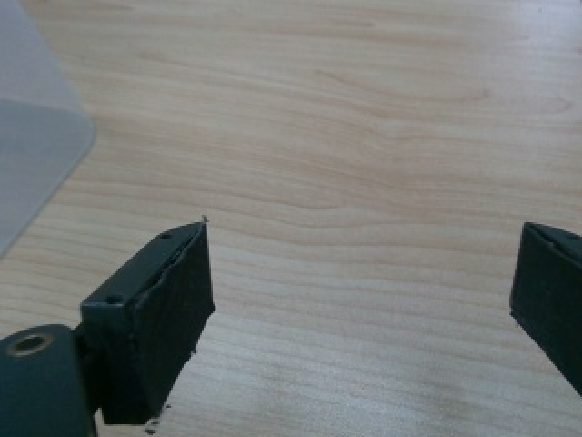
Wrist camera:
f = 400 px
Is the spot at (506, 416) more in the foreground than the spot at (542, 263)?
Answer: No
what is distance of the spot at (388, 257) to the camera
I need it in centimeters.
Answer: 15.6 centimeters
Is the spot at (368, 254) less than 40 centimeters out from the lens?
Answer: Yes
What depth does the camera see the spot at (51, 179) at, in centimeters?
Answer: 19.6 centimeters
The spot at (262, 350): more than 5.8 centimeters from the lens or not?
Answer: Yes
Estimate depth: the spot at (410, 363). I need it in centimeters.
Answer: 13.2 centimeters
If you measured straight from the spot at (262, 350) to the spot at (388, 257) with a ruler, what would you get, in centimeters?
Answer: 6.0 centimeters
